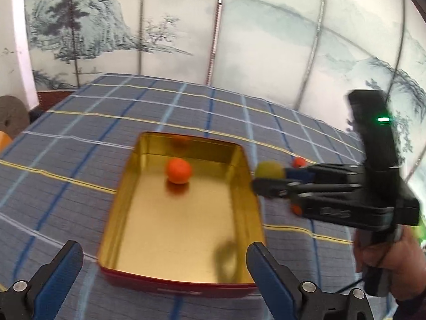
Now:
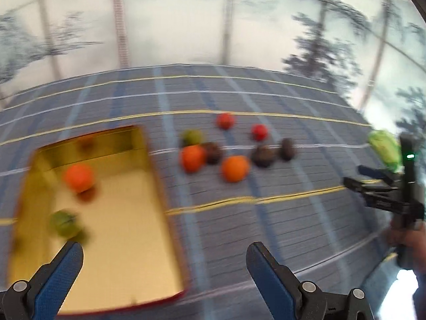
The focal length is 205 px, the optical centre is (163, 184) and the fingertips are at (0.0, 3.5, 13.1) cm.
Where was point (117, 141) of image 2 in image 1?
[215, 151]
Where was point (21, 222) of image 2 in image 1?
[118, 192]
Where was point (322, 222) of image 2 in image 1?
[354, 267]
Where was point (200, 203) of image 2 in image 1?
[271, 223]
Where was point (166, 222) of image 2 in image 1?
[246, 230]
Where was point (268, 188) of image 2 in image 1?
[321, 228]
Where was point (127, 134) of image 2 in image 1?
[228, 149]
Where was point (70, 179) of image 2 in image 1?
[172, 169]
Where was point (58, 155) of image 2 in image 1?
[158, 144]
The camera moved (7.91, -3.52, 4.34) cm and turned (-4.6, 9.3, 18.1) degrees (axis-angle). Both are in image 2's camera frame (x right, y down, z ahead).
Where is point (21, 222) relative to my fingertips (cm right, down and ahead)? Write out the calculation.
Same point in image 1: (118, 192)
Lens distortion: too large to triangulate
Depth by eye: about 20.7 cm
Right of the camera: about -17.6 cm
Down from the camera: about 4.8 cm
Offset = (right, down, depth) - fingertips = (-17.6, 4.8, 20.7) - (0.0, 3.5, 13.1) = (-17.6, 1.3, 7.6) cm
Is that point where the fingertips would close? no
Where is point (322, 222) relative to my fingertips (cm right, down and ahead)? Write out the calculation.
Same point in image 1: (354, 267)
Lens distortion: significant, but it mostly cancels in the depth
With the camera's turn undone = (354, 267) rotated by (4.6, -9.3, -18.1) degrees = (308, 190)
Shift in y = 190 - 222 = -32 px
Pixels from centre = 190 - 184 = 6 px
Depth = (focal length * move down - pixels from centre * move ahead) / shift = (205 * (-3.52) - 6 * 4.34) / (-32) = (-721.6 - 26.04) / (-32) = -747.64 / (-32) = 23.4 cm
Right of the camera: about 23.7 cm
Down from the camera: about 5.7 cm
Offset = (right, down, depth) - fingertips = (23.7, 5.7, 23.4) - (0.0, 3.5, 13.1) = (23.7, 2.2, 10.3) cm
Is that point where the fingertips would close? no
